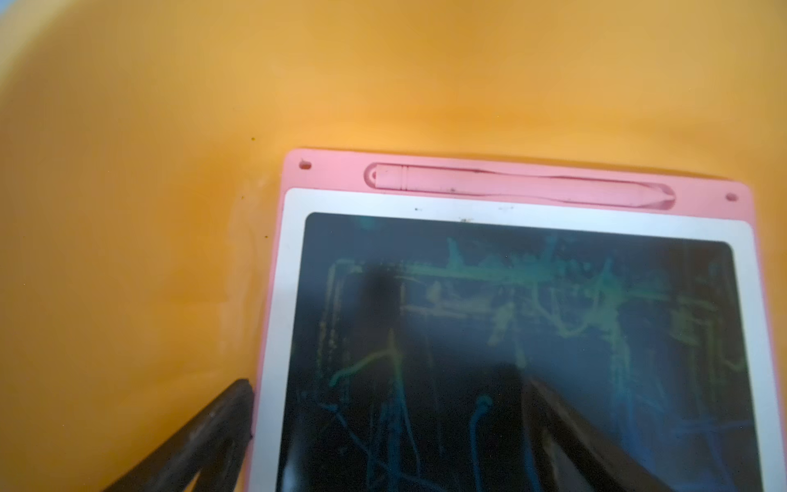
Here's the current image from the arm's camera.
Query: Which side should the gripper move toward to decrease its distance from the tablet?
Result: Right.
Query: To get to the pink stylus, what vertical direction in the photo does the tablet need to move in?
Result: Up.
